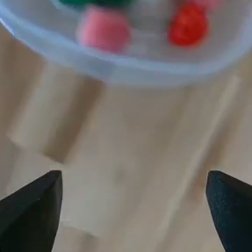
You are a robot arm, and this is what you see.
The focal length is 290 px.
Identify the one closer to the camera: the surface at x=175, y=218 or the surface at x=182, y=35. The surface at x=182, y=35, by the look of it.
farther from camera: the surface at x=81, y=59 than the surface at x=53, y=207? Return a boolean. True
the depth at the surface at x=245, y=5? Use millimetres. Close to 195 mm.
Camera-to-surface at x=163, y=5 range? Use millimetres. The depth is 200 mm.
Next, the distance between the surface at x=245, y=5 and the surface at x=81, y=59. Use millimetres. Close to 119 mm.
